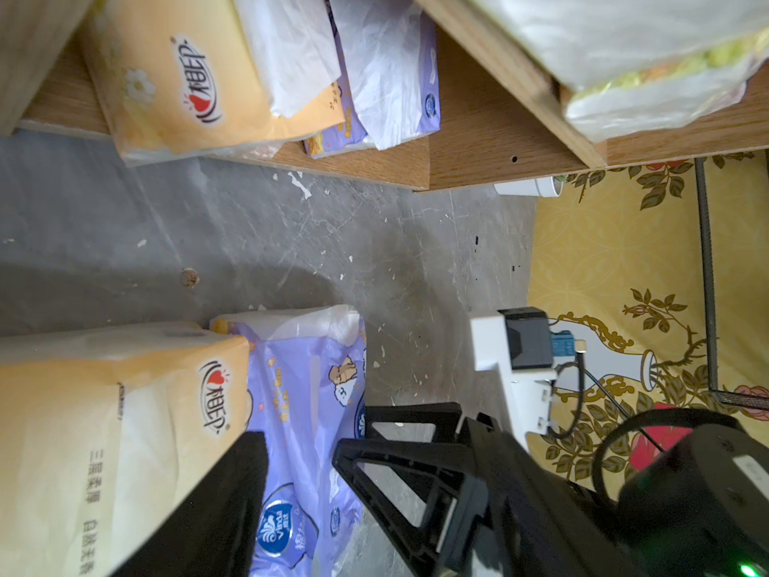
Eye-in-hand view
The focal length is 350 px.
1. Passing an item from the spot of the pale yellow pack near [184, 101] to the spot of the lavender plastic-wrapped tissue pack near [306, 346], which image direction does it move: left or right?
Right
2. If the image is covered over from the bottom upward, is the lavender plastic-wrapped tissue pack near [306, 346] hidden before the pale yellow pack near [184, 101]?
Yes
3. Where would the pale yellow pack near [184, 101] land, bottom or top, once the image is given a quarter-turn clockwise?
Top
